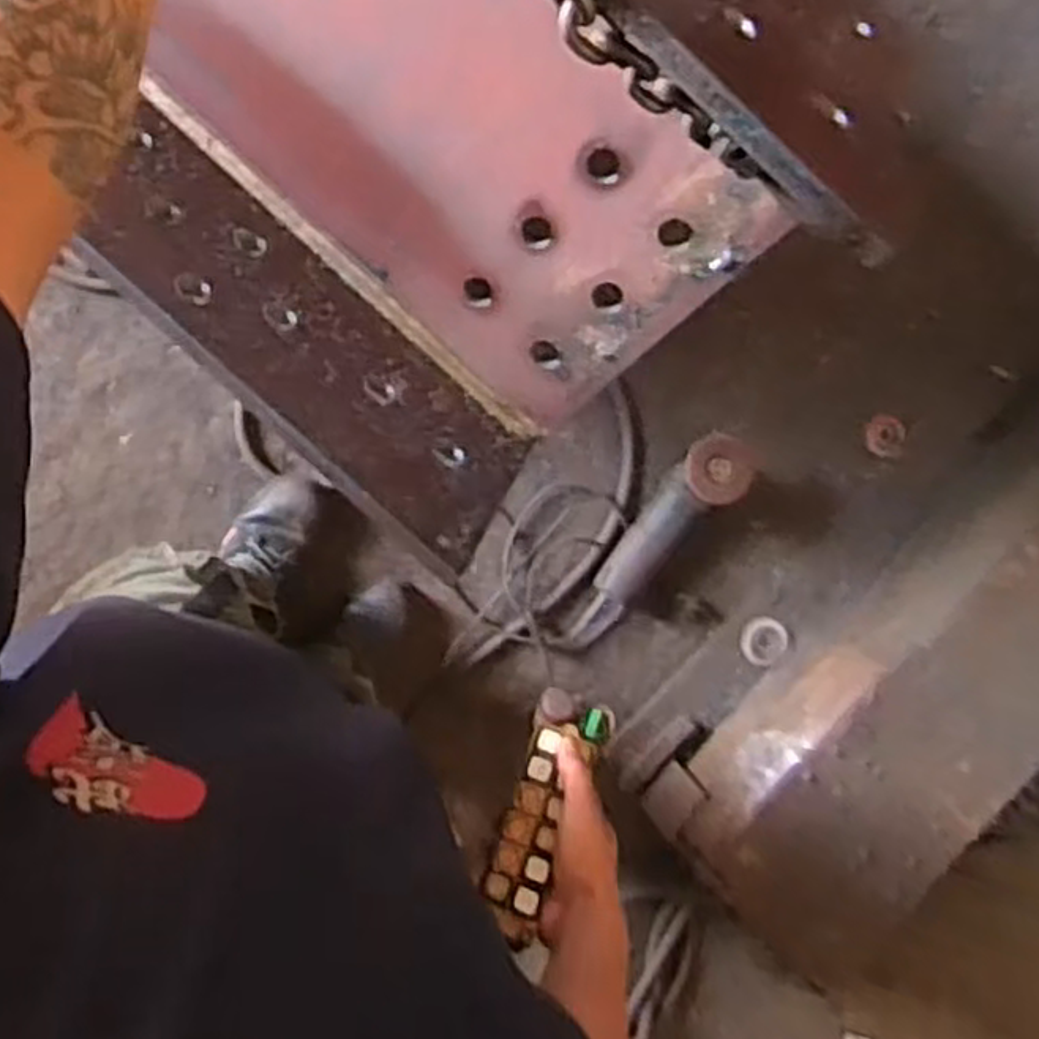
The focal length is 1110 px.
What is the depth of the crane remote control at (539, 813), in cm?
79.5
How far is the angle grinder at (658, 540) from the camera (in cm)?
152.5
